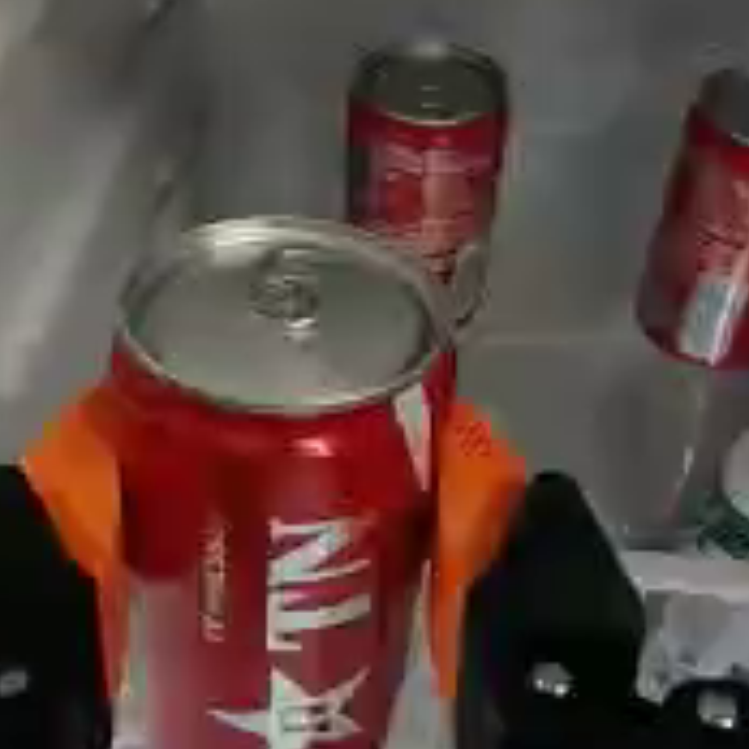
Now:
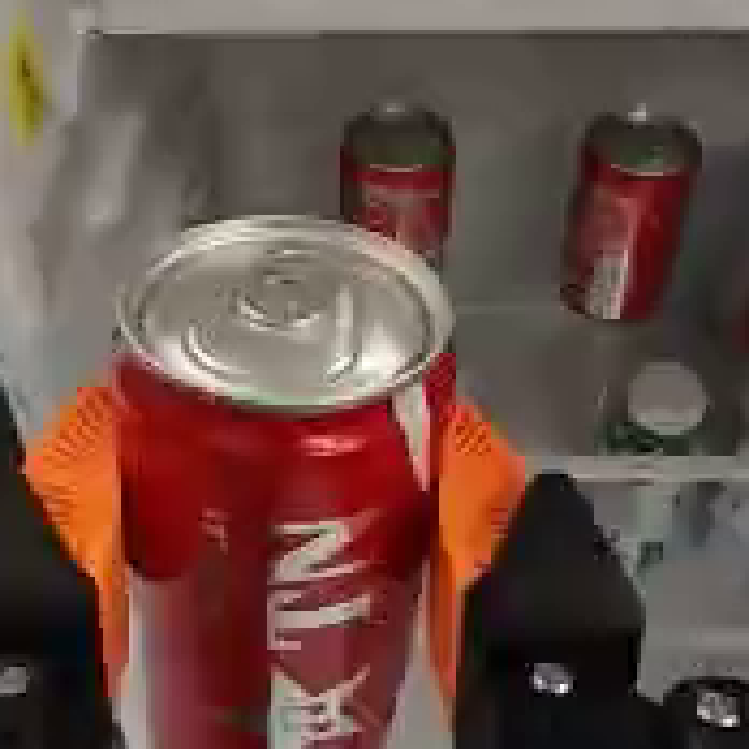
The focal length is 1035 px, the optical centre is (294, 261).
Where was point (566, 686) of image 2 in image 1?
on the gripper
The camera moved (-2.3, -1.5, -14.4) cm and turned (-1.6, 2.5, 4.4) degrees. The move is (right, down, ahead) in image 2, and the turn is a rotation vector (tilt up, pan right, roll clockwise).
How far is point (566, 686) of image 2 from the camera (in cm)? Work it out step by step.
Match in image 1: it moves with the camera, so can't triangulate
Estimated depth ≈ 12.8 cm
